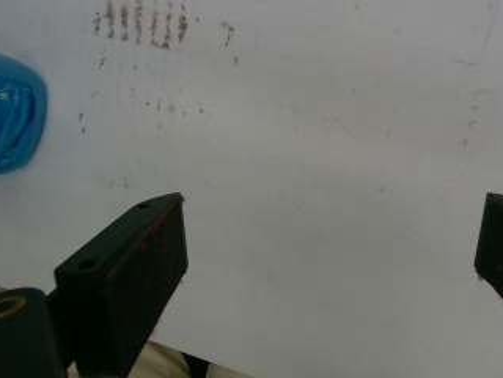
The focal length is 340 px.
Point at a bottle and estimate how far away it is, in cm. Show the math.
Location: (0, 111)
Endpoints: (6, 55), (6, 172)
Span in pixels = 172 - 55 = 117 px
Physical span ≈ 8.7 cm
Depth = focal length · physical span / span in pixels = 340 · 8.7 / 117 = 25.3 cm
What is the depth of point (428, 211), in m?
0.23
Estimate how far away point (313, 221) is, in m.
0.25
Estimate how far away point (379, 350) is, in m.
0.26
